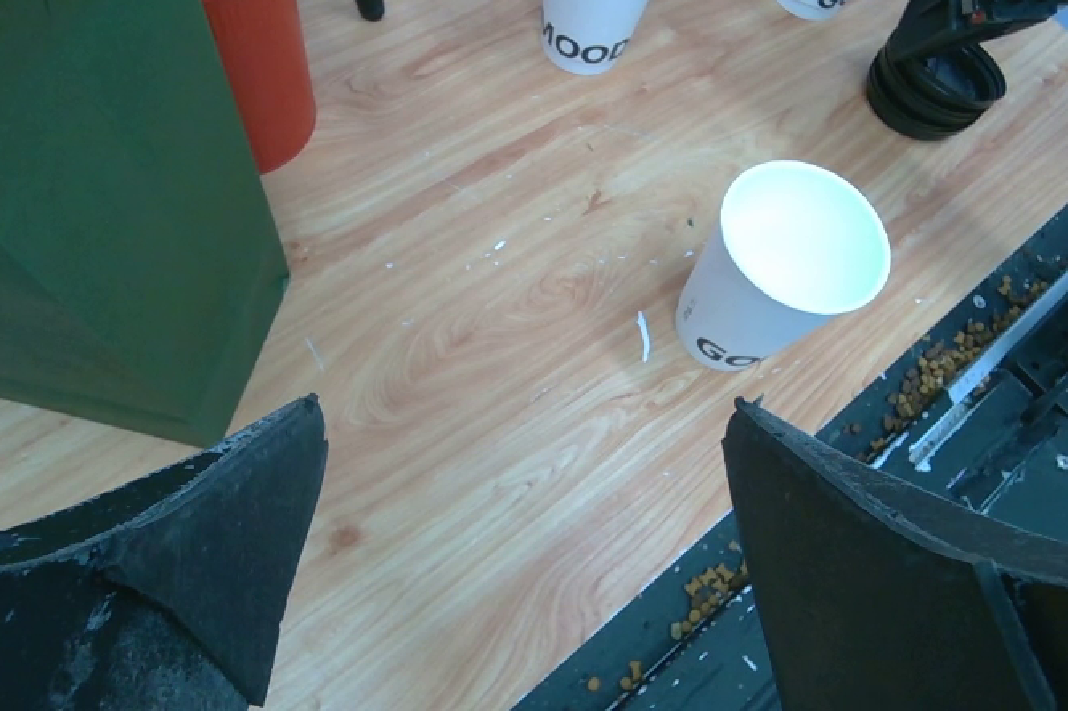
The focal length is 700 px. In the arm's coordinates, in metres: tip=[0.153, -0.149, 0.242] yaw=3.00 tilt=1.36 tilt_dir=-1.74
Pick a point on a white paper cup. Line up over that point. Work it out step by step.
White paper cup: pixel (795, 260)
Where the gripper would land: (465, 567)
Error right in the picture ≈ 0.152 m
Error up in the picture ≈ 0.136 m
Picture right, in the arm's axes = (cos(yaw), sin(yaw)) = (cos(3.00), sin(3.00)) = (-0.990, 0.141)
Picture up, in the arm's axes = (-sin(yaw), cos(yaw)) = (-0.141, -0.990)
Move = error right × picture right + error up × picture up = 0.152 × (-0.990, 0.141) + 0.136 × (-0.141, -0.990) = (-0.170, -0.113) m
Target = tip + move = (0.153, -0.149) + (-0.170, -0.113) = (-0.017, -0.262) m
Distance to move = √((-0.170)² + (-0.113)²) = 0.204 m
Already lined up (within 0.02 m)? 0.204 ≥ 0.02, so no
